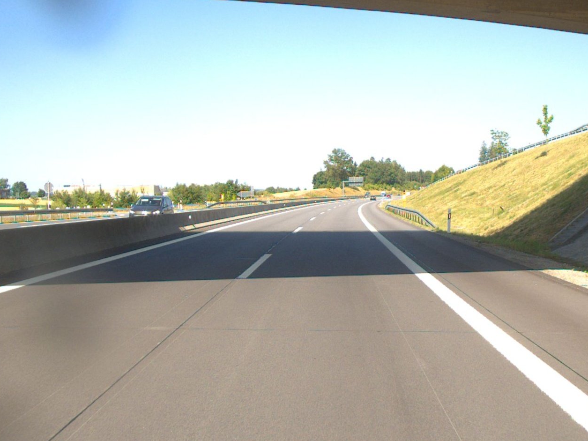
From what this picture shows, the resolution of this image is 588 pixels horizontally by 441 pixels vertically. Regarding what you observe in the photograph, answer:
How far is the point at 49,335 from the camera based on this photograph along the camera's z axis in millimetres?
8528

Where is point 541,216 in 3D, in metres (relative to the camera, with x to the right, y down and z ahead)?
(11.15, -0.15, 33.48)

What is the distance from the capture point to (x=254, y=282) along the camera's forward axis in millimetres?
13714

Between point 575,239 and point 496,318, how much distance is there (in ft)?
63.2

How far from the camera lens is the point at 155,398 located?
5.88m

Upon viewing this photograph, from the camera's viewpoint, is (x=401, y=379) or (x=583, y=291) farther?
(x=583, y=291)

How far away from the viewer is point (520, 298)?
11610 millimetres

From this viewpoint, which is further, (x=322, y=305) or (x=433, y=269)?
(x=433, y=269)

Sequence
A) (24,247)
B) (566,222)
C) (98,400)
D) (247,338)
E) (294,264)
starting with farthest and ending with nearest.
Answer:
(566,222) → (294,264) → (24,247) → (247,338) → (98,400)

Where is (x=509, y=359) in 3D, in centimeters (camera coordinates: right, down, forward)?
(209, 128, 725)

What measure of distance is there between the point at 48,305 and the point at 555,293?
7.82 metres

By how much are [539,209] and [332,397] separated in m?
31.6

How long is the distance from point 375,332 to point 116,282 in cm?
633

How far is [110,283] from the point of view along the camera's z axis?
1356 cm

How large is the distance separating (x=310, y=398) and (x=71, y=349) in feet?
9.95

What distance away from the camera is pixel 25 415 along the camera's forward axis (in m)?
5.47

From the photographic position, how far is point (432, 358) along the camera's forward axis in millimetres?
7326

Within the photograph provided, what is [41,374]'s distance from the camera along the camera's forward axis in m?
6.75

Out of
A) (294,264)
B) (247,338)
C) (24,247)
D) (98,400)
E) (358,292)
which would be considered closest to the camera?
(98,400)

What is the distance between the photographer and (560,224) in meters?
29.8

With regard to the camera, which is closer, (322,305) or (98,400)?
(98,400)

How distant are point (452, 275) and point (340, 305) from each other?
4829 millimetres

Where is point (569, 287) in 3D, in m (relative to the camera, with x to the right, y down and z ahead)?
(4.88, 1.13, 13.15)
